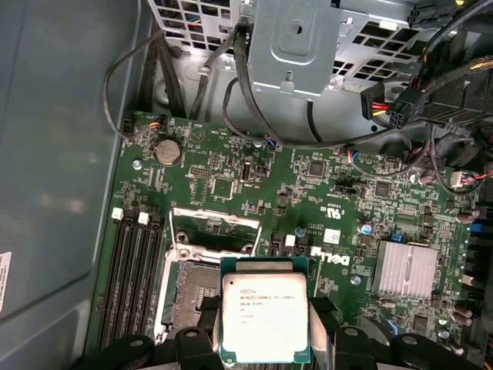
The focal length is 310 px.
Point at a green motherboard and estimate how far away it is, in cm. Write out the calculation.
Position in the image: (305, 196)
Opposite edges: (105, 234), (461, 273)
Apparent size = sqrt((461 - 105)**2 + (273 - 234)**2) = 358 px
True size ~ 30.0 cm
Distance = focal length * true size / apparent size = 310 * 30.0 / 358 = 26.0 cm
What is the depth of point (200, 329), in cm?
10.8
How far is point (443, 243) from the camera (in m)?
0.257
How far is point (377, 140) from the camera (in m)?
0.268
